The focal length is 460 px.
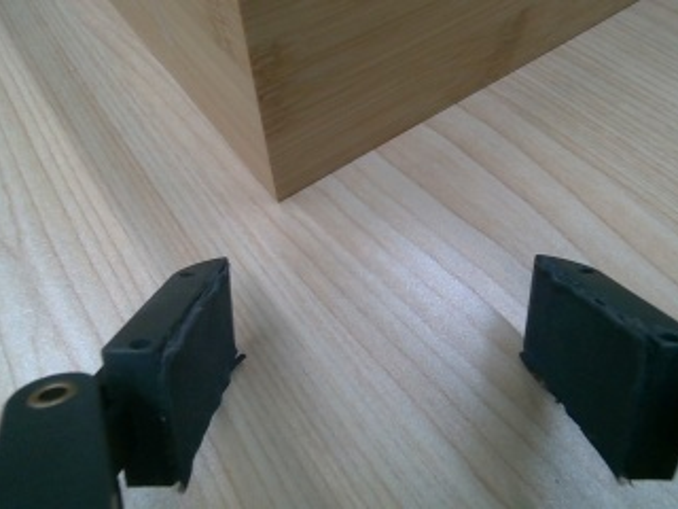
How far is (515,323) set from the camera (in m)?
0.11

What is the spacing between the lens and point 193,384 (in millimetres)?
70

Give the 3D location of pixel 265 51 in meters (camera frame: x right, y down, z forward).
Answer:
(-0.014, -0.039, 0.088)

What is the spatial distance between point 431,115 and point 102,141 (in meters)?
0.10

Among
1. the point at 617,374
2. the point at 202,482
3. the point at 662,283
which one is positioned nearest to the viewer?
the point at 617,374

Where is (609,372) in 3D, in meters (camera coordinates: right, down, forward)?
(0.041, 0.018, 0.069)

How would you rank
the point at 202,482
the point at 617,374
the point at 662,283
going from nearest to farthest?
the point at 617,374, the point at 202,482, the point at 662,283

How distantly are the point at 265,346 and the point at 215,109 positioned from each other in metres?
0.07

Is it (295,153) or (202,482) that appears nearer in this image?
(202,482)

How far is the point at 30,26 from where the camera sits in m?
0.17

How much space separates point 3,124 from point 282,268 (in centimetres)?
10.2

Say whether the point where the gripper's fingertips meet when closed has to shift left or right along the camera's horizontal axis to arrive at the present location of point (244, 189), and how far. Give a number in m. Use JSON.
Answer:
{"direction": "left", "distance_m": 0.036}

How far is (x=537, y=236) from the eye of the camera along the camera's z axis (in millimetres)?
119

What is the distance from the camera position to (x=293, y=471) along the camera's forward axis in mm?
91

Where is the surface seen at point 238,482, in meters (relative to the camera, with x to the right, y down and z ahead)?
(-0.020, 0.045, 0.090)

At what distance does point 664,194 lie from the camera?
0.413 ft

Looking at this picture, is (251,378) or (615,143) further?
(615,143)

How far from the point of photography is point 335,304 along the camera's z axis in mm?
110

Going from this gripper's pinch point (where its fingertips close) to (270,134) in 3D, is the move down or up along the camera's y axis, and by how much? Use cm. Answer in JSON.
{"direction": "up", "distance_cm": 3.6}

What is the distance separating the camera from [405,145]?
0.14 meters

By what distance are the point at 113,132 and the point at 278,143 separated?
6.3 centimetres

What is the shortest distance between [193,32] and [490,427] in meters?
0.11

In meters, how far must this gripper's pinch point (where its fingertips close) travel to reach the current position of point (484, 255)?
0.03

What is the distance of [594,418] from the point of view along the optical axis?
72 mm

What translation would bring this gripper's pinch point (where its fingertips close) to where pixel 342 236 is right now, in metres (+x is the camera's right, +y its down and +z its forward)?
(-0.009, -0.013, 0.007)

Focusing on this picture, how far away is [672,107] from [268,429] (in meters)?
0.15
